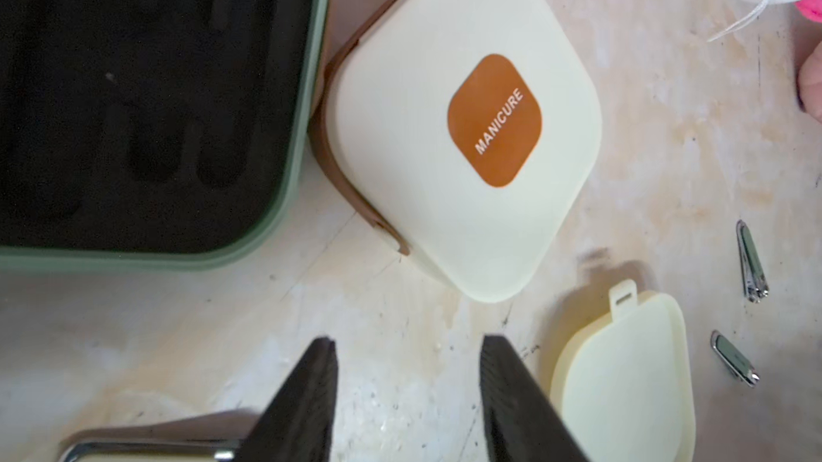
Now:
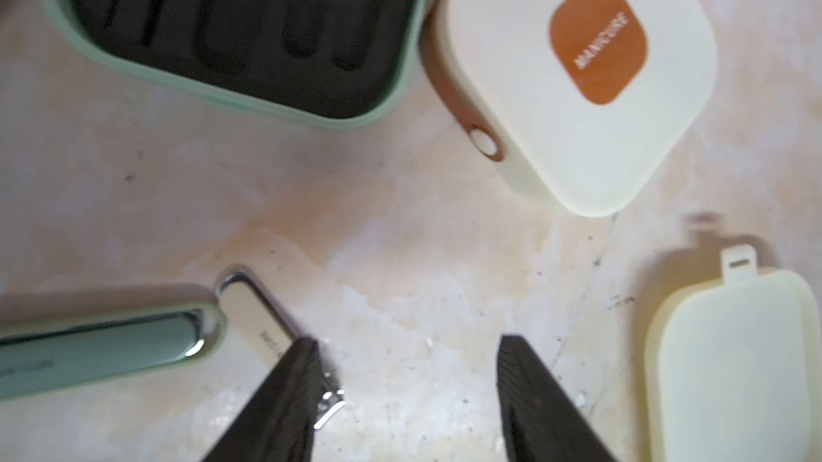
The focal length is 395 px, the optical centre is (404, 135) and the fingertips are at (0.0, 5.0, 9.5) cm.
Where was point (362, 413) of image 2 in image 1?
out of view
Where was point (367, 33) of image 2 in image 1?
[243, 139]
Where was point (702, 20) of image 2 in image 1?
[586, 79]
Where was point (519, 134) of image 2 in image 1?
[422, 235]
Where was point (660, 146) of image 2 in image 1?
[557, 216]
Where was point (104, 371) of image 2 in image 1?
out of view
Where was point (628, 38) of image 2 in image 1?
[523, 114]
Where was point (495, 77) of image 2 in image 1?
[394, 179]
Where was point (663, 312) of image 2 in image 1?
[564, 358]
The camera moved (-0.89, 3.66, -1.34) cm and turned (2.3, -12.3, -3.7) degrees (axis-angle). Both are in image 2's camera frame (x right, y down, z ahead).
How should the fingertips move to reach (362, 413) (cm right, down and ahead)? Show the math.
Same point in image 1: out of view, so can't triangulate
Estimated depth ≈ 14.1 cm
Right of the camera ≈ -1.5 cm
Down from the camera ≈ 9.3 cm
From the fingertips = (right, down, depth) − fingertips = (-1.5, 9.3, 14.1) − (0.0, 5.0, 9.5) = (-1.5, 4.3, 4.6) cm
If I closed now, would that point be between the fingertips? no
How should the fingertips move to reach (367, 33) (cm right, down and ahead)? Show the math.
Same point in image 1: (243, 139)
Lens distortion: small
Corrected for the turn = (243, 139) rotated by (-2.3, 12.3, 3.7) degrees = (335, 147)
Disparity in y = 147 − 33 = 114 px
Pixels from centre = 147 − 135 = 12 px
Depth = (focal length × move down − pixels from centre × move ahead) ÷ disparity = (395 × 3.66 − 12 × (-1.34)) ÷ 114 = (1445.7 − (-16.08)) ÷ 114 = 1461.78 ÷ 114 = 12.8 cm
Right of the camera ≈ -1.2 cm
Down from the camera ≈ -3.1 cm
From the fingertips = (right, down, depth) − fingertips = (-1.2, -3.1, 12.8) − (0.0, 5.0, 9.5) = (-1.2, -8.1, 3.3) cm
If I closed now, would that point be between the fingertips? no
